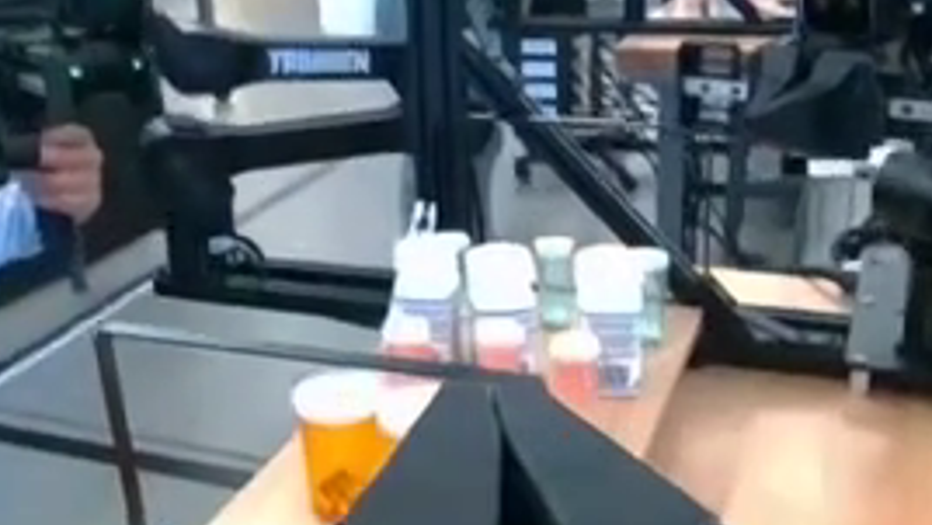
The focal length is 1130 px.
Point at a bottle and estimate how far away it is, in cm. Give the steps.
Position in the image: (606, 279)
Edges: (608, 248), (608, 394)
Apparent size = 394 − 248 = 146 px
Actual size ≈ 8.9 cm
Distance from the camera = focal length × actual size ÷ apparent size = 1130 × 8.9 ÷ 146 = 68.9 cm
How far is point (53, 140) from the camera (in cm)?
94.0
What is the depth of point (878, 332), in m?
0.783
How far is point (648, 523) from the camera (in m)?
0.075
